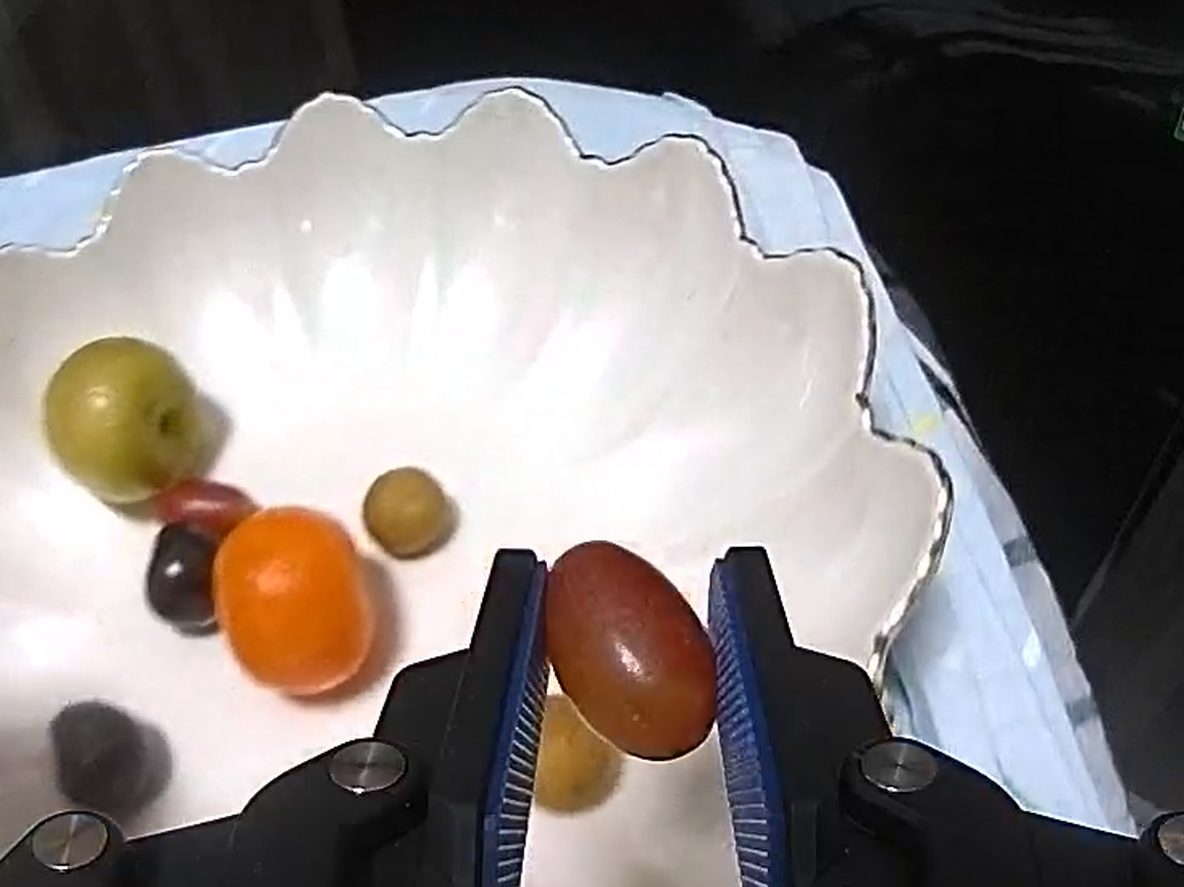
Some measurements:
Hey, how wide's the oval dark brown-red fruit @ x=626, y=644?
~1.9 centimeters
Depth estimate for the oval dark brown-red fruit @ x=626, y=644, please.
~11.4 centimeters
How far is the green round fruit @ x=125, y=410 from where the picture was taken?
~24.9 centimeters
